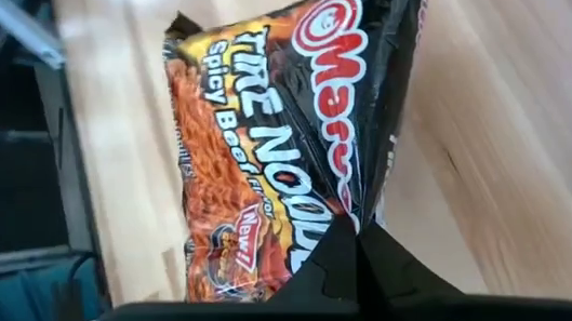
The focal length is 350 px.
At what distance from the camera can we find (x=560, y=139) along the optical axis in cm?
12.3

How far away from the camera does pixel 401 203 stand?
16.2cm

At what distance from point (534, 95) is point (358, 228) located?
0.097 meters

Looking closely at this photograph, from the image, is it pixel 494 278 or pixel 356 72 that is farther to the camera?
pixel 494 278

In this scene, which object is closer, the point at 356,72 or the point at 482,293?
the point at 356,72

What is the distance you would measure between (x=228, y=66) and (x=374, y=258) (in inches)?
3.38

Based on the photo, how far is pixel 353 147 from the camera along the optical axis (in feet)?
0.319

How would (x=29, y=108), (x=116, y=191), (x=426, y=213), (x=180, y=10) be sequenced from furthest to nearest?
(x=29, y=108)
(x=116, y=191)
(x=180, y=10)
(x=426, y=213)

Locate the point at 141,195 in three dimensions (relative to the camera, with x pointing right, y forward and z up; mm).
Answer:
(-124, 308, -30)

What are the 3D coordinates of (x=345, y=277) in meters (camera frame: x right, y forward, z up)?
(0.011, 0.064, -0.022)

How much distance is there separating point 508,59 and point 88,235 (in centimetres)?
38.8

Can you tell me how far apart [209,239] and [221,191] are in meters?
0.019

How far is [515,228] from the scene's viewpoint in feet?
0.429

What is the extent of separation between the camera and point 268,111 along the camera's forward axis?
115 millimetres

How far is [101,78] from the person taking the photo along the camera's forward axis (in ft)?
1.190

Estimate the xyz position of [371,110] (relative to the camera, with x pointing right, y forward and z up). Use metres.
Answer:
(0.024, 0.096, 0.014)

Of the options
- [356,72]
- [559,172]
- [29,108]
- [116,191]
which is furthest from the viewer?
[29,108]

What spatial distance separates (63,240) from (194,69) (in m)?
0.320

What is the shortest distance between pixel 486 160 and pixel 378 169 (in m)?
0.072

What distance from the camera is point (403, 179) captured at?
6.36 inches

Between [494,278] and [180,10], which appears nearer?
[494,278]

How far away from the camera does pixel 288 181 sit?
112mm

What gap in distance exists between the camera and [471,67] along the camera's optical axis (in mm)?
145
